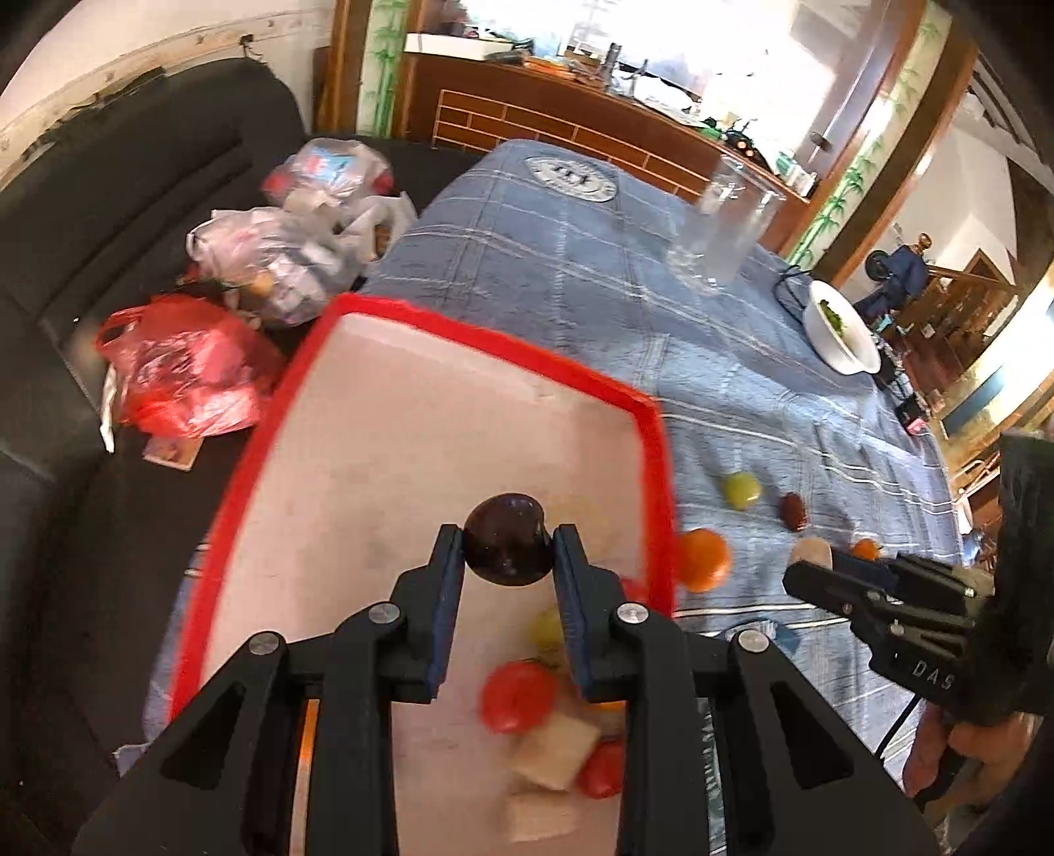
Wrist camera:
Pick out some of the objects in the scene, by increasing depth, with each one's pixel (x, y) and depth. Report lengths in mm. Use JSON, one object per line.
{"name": "beige block", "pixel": [550, 756], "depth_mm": 128}
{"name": "red tomato", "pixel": [517, 696], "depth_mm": 135}
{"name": "beige block", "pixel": [817, 551], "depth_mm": 152}
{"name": "green round fruit", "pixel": [545, 633], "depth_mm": 158}
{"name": "orange fruit", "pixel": [705, 560], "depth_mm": 193}
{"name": "white red-rimmed tray", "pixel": [392, 421], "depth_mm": 205}
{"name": "green round fruit", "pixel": [742, 489], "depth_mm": 242}
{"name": "clear glass pitcher", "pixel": [715, 237], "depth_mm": 342}
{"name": "red plastic bag", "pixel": [185, 366], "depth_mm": 412}
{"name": "white plastic bag", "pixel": [286, 267], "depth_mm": 552}
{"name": "white plastic bag", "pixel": [324, 171], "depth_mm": 631}
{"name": "white plastic bag", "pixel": [396, 214], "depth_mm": 701}

